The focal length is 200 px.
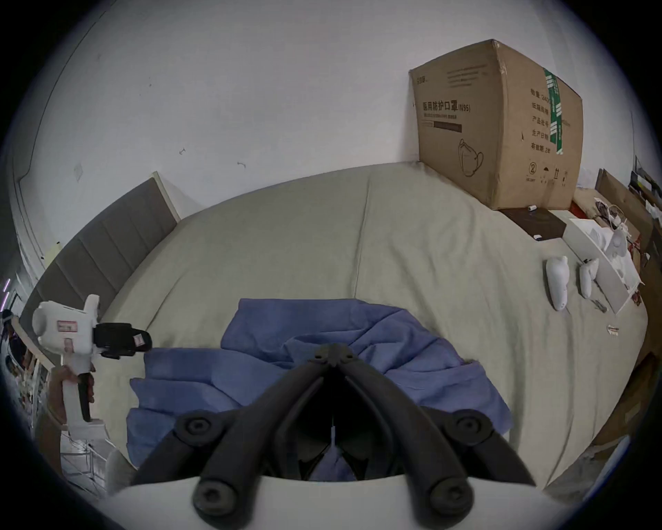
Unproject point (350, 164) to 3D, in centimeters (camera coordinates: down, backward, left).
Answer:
(-51.1, -90.3, -9.7)

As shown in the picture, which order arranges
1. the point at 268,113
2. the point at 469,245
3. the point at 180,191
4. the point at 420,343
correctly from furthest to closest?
the point at 180,191
the point at 268,113
the point at 469,245
the point at 420,343

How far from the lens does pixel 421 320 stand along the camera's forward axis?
9.50 inches

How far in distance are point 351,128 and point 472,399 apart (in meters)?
1.028

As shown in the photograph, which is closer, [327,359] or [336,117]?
[327,359]

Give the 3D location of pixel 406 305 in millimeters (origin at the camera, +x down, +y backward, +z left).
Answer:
(58, -265, -109)

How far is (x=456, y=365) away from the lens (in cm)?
17.4

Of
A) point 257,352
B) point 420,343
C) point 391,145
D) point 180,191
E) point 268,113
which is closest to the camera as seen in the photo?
point 420,343

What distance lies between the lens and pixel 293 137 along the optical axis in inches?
31.97

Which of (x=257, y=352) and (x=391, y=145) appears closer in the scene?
(x=257, y=352)

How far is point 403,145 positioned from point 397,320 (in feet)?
3.104

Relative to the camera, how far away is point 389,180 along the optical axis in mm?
670

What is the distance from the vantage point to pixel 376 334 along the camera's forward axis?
0.232 m

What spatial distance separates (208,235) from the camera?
2.099 ft

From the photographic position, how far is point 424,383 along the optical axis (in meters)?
0.166

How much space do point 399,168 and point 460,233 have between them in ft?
1.806

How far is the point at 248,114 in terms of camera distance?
712 mm

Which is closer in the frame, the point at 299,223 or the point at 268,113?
the point at 299,223

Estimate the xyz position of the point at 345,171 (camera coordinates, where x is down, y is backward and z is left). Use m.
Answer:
(-0.448, -0.868, -0.069)

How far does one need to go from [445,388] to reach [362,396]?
0.164 meters

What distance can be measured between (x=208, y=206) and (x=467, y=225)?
1264mm

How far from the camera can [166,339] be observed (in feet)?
0.965

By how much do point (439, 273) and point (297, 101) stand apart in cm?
93.2
